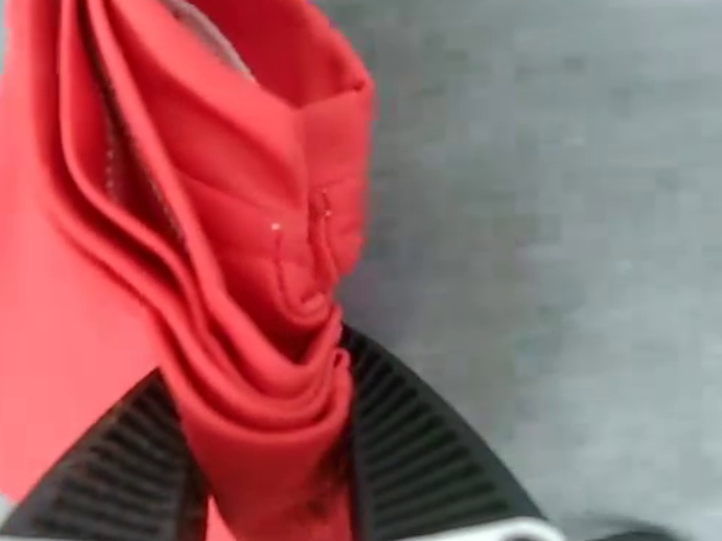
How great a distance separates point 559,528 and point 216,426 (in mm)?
132

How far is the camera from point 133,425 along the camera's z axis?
3.96 inches

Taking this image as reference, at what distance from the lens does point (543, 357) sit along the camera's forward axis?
0.187 metres

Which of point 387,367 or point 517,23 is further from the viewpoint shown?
point 517,23

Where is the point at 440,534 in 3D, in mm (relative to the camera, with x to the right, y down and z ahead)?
(10, 32, 82)

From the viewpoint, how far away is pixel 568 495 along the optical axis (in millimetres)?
191

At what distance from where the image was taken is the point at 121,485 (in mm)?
89

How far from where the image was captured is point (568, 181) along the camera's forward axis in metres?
0.181

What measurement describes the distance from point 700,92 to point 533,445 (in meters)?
0.104

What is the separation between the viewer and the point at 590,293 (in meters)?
0.184

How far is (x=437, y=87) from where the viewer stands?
0.597ft

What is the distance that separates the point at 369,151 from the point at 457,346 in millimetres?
61

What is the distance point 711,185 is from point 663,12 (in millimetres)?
46

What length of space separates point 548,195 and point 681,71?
4.5 centimetres

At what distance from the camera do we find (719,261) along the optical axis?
0.587 feet

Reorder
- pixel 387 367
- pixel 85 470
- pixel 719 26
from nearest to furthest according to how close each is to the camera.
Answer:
pixel 85 470 → pixel 387 367 → pixel 719 26

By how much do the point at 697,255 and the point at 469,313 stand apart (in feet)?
0.198

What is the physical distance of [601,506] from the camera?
0.627ft

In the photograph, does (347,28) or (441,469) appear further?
(347,28)

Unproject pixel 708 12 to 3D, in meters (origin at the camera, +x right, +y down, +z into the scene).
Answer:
(0.088, -0.065, 0.172)

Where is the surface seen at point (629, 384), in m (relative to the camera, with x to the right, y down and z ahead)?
(0.072, 0.031, 0.186)

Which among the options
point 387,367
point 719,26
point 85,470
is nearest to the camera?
point 85,470

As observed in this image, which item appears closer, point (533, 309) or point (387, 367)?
point (387, 367)
